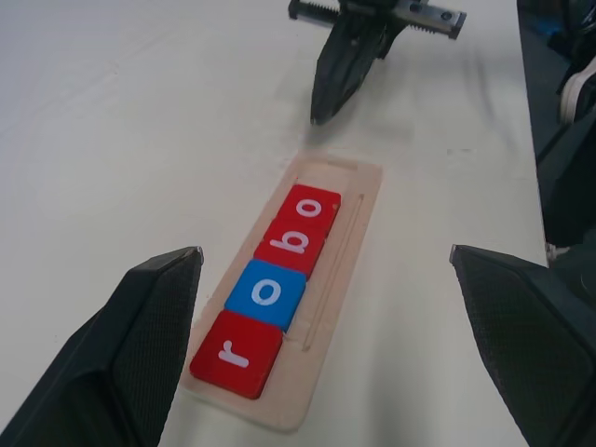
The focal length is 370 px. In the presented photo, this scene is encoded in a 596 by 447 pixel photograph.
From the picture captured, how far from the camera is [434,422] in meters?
0.14

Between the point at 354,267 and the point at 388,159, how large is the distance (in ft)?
0.31

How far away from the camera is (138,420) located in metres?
0.07

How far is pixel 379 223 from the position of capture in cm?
21.3

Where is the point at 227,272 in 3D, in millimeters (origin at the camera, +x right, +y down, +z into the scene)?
(-36, 25, 189)

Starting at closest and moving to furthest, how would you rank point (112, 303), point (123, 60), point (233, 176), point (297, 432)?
point (112, 303) → point (297, 432) → point (233, 176) → point (123, 60)

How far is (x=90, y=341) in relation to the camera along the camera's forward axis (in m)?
0.06

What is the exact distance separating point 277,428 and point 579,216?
3.258ft

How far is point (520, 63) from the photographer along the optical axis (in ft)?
1.11

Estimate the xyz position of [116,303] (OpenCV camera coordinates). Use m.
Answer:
(-0.034, 0.015, 0.069)

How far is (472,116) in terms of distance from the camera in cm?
28.5

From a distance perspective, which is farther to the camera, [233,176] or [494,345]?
[233,176]

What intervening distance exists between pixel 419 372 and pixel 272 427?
0.07m

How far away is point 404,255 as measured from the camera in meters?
0.20

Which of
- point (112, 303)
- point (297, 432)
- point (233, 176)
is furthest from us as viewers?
point (233, 176)

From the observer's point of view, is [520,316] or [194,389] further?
[194,389]

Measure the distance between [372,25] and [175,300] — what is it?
0.22 meters

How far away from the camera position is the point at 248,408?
0.14 m

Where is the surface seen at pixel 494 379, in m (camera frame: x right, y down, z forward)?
(0.045, 0.035, 0.082)

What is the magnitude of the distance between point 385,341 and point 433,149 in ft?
0.50

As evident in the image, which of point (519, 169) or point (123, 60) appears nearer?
point (519, 169)

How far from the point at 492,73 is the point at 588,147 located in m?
0.66

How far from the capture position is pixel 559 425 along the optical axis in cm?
6.4
